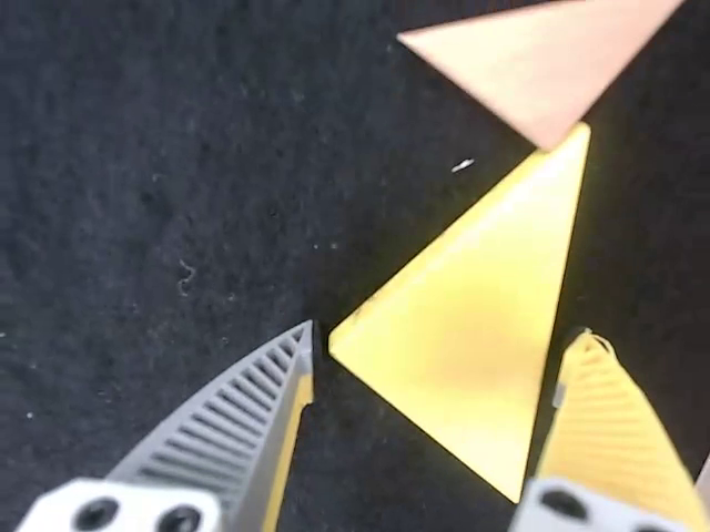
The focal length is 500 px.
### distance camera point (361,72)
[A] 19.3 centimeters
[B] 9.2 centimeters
[B] 9.2 centimeters

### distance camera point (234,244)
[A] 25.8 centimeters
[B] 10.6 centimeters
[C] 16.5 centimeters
[B] 10.6 centimeters

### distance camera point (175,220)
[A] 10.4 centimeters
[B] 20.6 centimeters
[A] 10.4 centimeters

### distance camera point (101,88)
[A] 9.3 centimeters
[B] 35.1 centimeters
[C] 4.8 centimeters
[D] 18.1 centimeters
[A] 9.3 centimeters

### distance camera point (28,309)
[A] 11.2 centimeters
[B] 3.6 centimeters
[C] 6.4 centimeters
[A] 11.2 centimeters

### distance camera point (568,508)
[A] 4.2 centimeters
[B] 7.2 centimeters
[B] 7.2 centimeters

